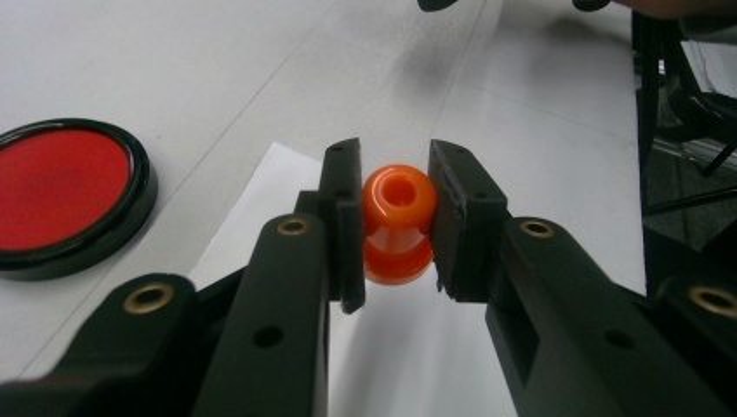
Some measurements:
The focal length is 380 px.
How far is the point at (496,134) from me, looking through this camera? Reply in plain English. In camera coordinates, the point at (496,134) has a depth of 7.9in.
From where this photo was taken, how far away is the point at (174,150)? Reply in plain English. Measured from the camera, the point at (174,150) is 6.8in away.
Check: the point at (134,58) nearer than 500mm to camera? Yes
